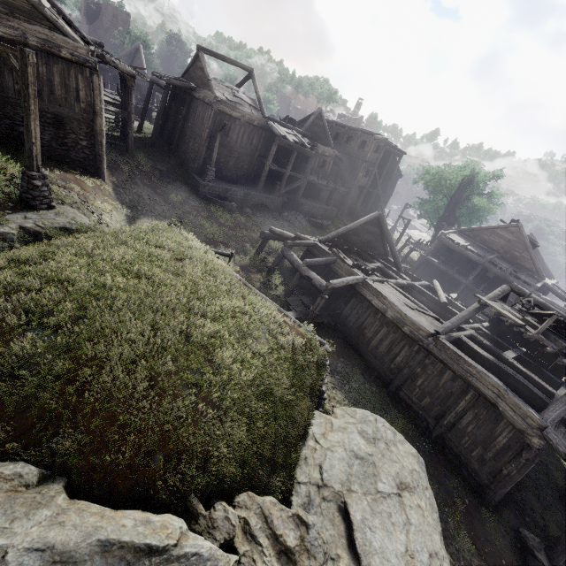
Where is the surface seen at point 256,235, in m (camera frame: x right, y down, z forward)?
(-2.15, -3.77, 22.58)

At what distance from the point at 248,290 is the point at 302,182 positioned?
21.0 meters

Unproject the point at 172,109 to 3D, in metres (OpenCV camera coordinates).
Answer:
(-10.79, -17.03, 27.73)

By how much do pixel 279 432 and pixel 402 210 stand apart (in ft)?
133

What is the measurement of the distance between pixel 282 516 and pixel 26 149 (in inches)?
519

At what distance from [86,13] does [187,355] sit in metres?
69.6

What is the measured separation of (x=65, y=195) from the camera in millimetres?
12234

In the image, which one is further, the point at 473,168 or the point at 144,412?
the point at 473,168

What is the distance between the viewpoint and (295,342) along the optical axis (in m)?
8.66

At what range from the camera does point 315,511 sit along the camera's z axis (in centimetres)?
749

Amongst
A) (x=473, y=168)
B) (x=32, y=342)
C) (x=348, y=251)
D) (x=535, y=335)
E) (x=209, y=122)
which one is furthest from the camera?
(x=473, y=168)

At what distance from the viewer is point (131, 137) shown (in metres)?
20.0

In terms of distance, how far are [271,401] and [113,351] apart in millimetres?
3902

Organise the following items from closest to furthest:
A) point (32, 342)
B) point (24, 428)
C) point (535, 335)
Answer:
point (24, 428)
point (32, 342)
point (535, 335)

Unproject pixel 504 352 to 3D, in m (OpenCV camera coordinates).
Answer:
(11.60, 3.63, 14.81)

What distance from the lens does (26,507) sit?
4.14 meters

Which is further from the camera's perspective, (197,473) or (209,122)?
(209,122)

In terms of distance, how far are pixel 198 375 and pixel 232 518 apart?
2.78 m

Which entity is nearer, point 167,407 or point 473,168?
point 167,407

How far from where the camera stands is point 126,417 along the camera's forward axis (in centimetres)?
550

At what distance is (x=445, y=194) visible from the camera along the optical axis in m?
38.1

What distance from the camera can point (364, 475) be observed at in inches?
332

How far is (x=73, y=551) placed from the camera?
3.80m
